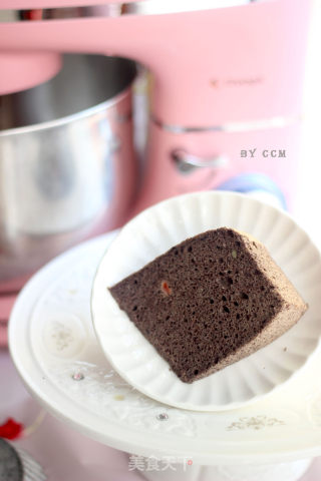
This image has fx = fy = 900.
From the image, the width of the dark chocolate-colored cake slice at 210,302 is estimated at 7 cm.
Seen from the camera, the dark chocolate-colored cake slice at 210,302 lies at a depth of 49 cm.
